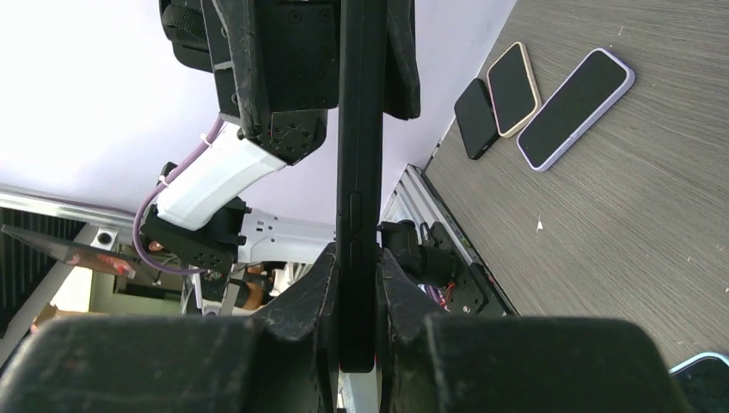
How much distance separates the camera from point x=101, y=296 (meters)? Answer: 3.878
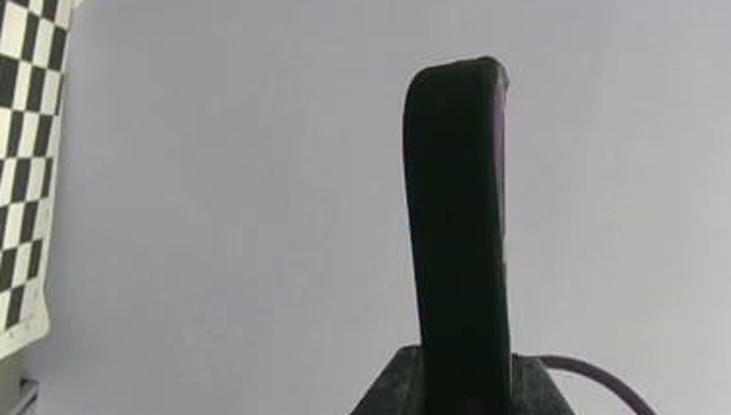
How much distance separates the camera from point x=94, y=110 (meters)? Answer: 0.843
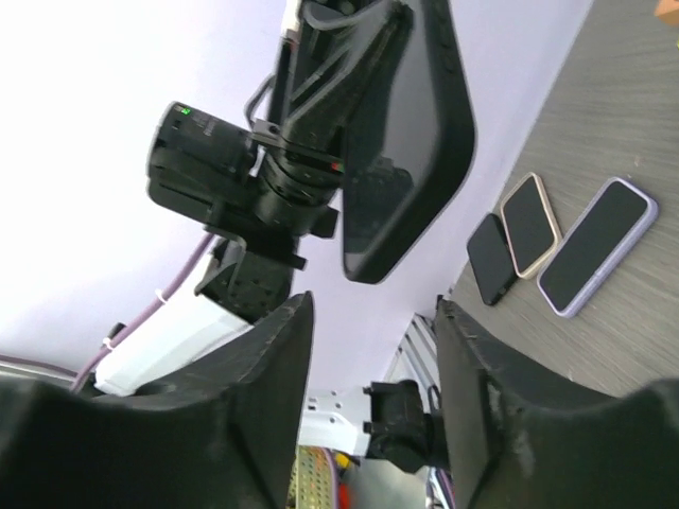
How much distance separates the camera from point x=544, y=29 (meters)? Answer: 0.713
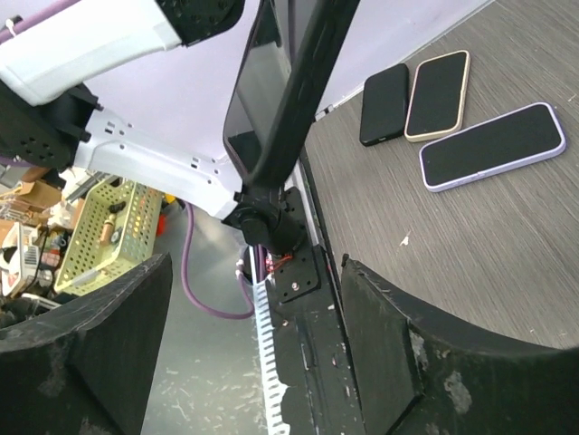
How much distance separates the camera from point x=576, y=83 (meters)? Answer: 0.473
